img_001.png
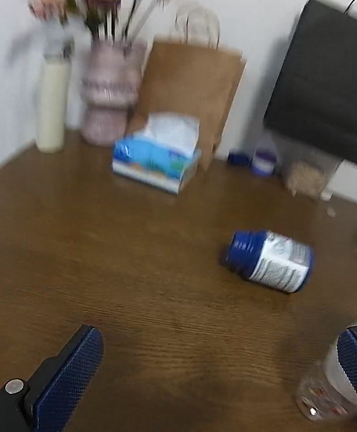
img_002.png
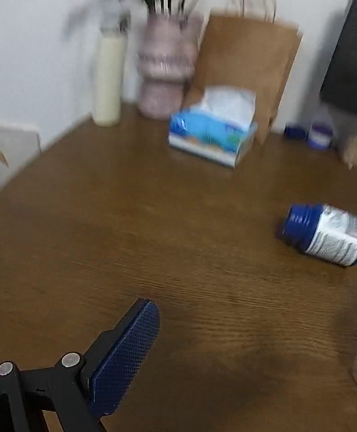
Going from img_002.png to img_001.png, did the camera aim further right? Yes.
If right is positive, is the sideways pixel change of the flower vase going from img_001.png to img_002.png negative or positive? Positive.
